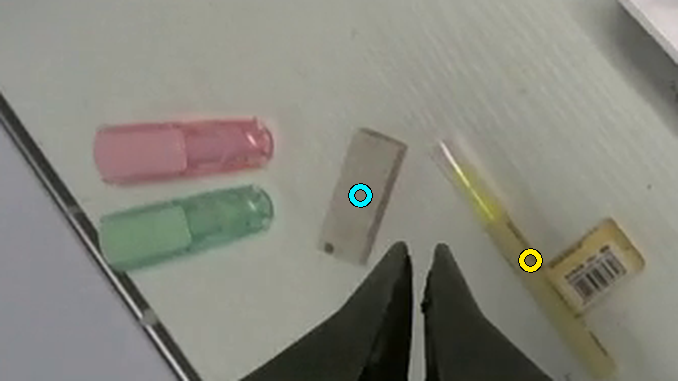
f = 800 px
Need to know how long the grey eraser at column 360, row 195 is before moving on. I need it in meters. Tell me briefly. Maybe 0.055 m.
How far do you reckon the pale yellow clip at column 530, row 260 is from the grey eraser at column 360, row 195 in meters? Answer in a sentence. That's roughly 0.074 m.
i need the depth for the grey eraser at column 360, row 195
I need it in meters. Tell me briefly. 0.328 m from the camera.
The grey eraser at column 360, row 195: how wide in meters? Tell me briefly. Roughly 0.022 m.
